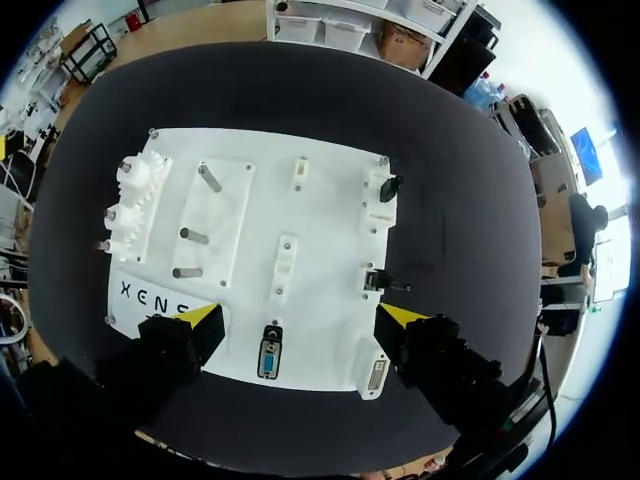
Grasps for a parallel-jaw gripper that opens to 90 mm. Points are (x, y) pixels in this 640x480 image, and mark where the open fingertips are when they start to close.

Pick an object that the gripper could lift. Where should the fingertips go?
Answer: [[248, 343], [294, 351]]

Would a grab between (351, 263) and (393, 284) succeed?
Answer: Yes

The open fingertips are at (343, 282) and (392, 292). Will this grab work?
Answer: Yes

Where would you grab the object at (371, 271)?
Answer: [[364, 313], [375, 247]]

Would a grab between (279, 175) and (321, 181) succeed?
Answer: Yes

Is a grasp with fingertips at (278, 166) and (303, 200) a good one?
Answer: No

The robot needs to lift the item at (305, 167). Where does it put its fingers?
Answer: [[282, 172], [319, 179]]

